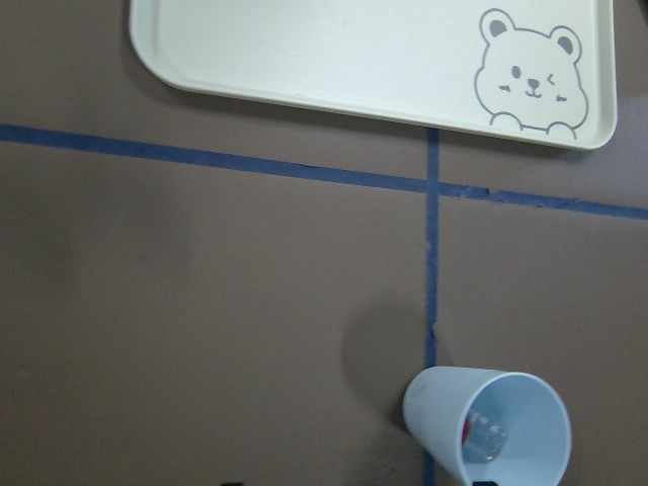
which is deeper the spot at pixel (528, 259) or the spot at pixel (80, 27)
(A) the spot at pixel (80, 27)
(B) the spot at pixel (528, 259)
(B)
